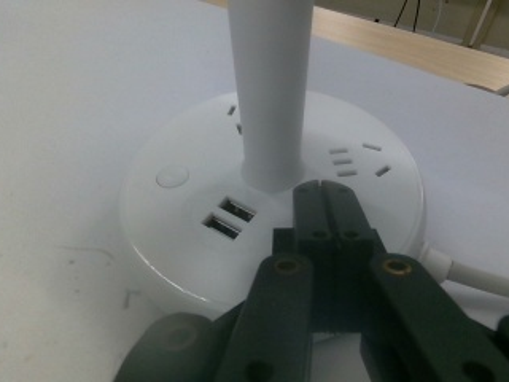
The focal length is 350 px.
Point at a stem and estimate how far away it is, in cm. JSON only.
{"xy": [271, 88], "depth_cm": 9.5}
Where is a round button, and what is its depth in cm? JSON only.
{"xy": [172, 175], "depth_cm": 12.9}
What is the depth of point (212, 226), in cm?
11.4
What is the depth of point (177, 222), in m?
0.12
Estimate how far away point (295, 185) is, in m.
0.12
